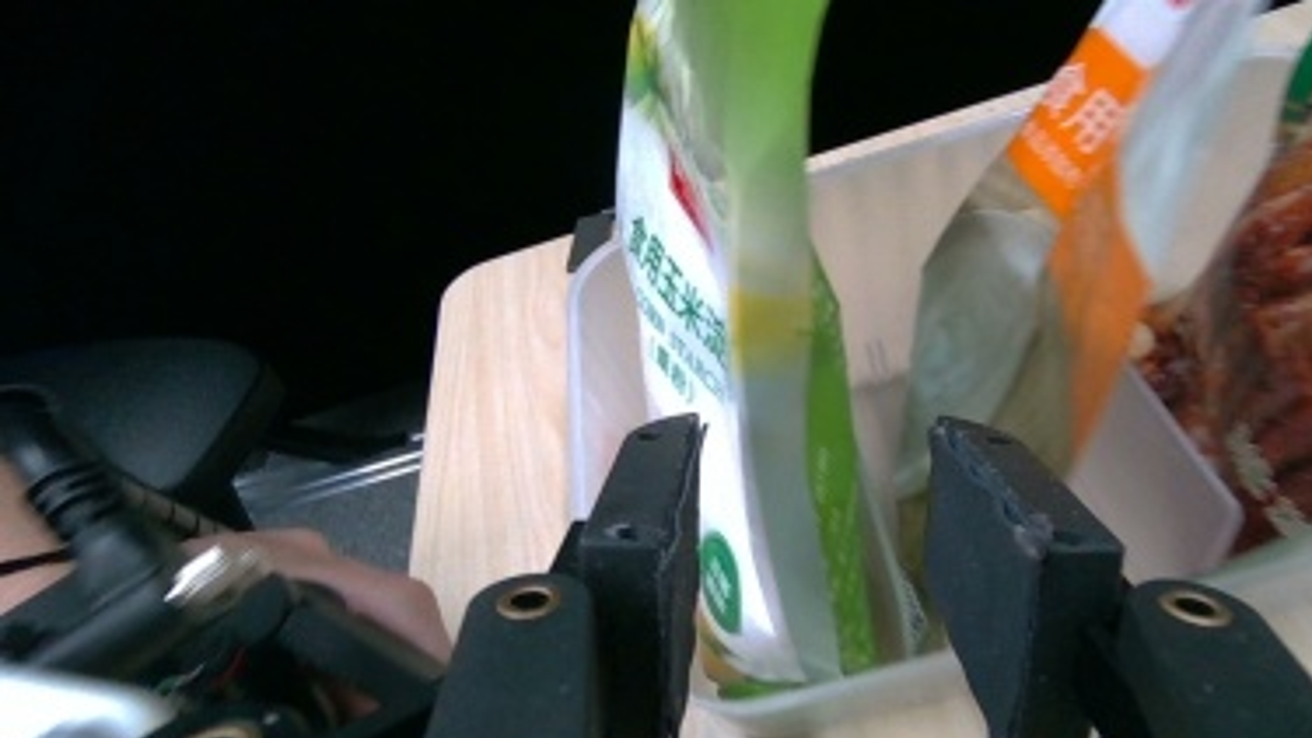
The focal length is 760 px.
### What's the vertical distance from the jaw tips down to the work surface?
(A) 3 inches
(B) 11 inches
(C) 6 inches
C

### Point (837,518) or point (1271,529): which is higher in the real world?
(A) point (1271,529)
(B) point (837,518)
B

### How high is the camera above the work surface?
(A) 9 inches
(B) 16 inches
A

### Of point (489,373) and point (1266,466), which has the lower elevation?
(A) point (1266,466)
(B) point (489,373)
B

